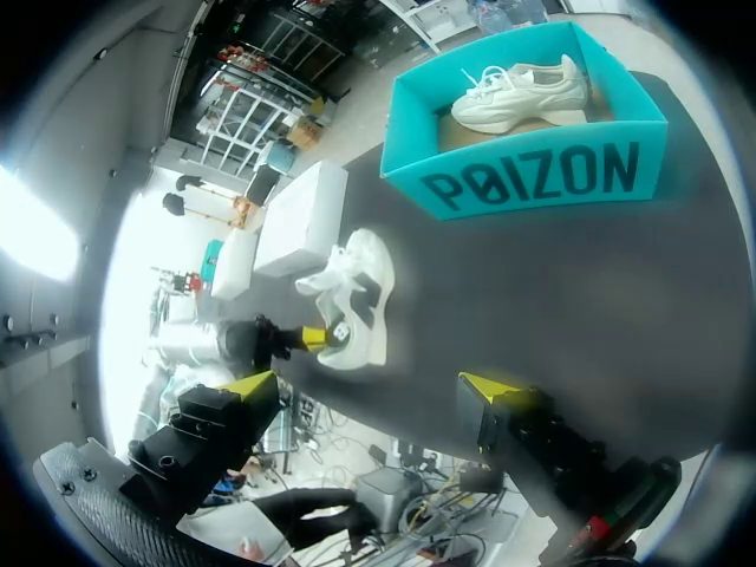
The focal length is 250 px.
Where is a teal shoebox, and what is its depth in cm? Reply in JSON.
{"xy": [468, 176], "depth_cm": 28.9}
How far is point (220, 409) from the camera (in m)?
0.061
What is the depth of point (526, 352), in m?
0.289
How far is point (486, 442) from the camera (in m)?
0.070
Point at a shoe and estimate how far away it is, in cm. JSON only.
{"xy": [352, 288], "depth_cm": 45.0}
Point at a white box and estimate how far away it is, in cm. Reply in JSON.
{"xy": [302, 219], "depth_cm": 62.3}
